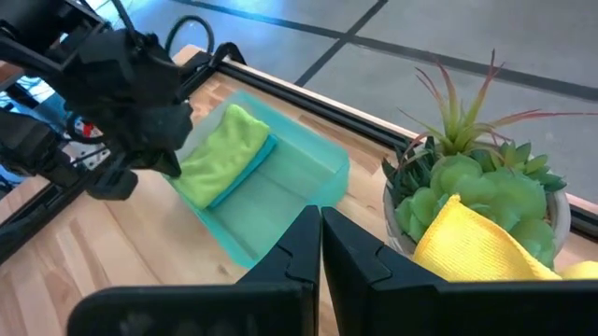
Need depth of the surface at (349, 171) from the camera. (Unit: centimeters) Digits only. 43.7
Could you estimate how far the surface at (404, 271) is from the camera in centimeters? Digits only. 6.2
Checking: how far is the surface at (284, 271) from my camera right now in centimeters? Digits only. 6.1
